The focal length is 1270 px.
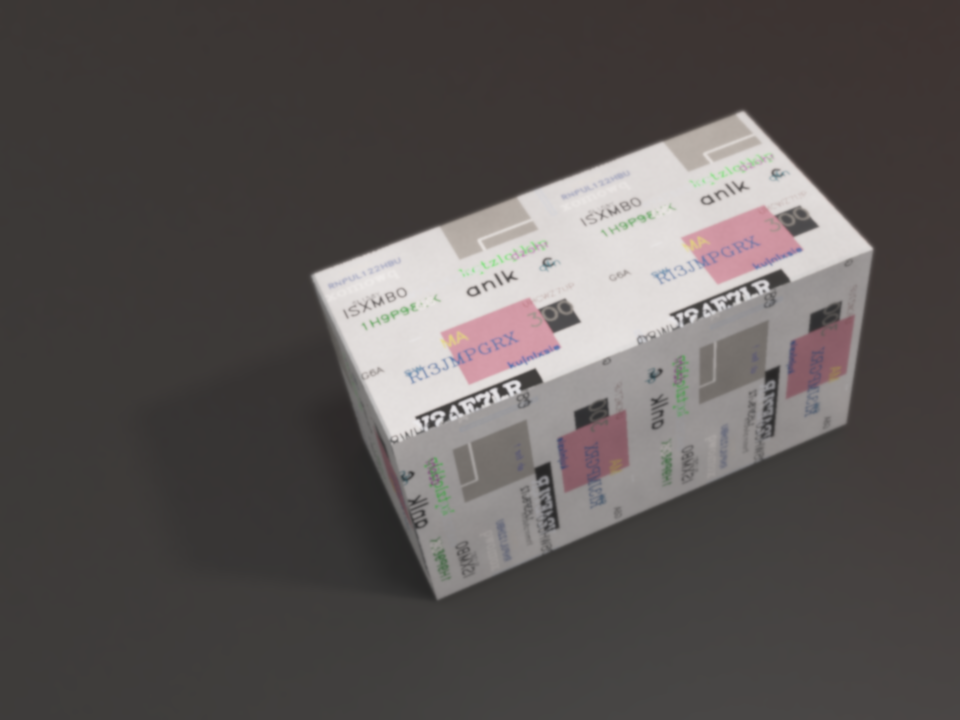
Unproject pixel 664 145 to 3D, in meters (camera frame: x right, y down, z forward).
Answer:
(0.051, -0.059, 0.349)

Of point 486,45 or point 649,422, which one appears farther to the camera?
point 486,45

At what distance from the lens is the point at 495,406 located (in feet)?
0.983

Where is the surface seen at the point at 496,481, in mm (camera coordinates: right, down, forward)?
(4, 31, 321)

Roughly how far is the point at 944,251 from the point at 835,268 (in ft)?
0.370

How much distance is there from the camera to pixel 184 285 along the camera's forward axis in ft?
1.451

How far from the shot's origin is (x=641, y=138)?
0.463 meters

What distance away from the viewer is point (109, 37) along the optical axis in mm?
548

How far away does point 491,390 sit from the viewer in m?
0.300

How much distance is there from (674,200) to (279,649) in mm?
160

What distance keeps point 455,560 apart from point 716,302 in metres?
0.097

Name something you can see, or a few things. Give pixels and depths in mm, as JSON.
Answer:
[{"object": "box", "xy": [598, 346], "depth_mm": 305}]

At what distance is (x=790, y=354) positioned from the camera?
0.333 metres

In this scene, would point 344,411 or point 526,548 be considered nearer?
point 526,548

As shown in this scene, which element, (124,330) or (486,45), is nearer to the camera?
(124,330)

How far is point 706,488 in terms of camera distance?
1.187 ft

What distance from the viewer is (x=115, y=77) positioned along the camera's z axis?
1.733 feet

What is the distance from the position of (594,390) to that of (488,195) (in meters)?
0.159
